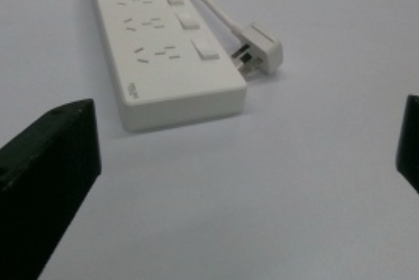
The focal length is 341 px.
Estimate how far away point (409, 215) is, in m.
0.20
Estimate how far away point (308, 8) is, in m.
0.41
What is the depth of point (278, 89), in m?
0.28
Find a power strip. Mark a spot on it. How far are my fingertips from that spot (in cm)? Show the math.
Where the fingertips would meet: at (242, 114), depth ≈ 11.4 cm
Power strip: at (166, 46), depth ≈ 26.2 cm
Ahead = object depth - fingertip depth = 26.2 - 11.4 = 14.8 cm
Right of the fingertips ≈ -4.5 cm
Down from the fingertips ≈ -4.3 cm
Distance = sqrt(ahead^2 + right^2 + down^2) = sqrt(14.8^2 + (-4.5)^2 + (-4.3)^2) = 16.1 cm
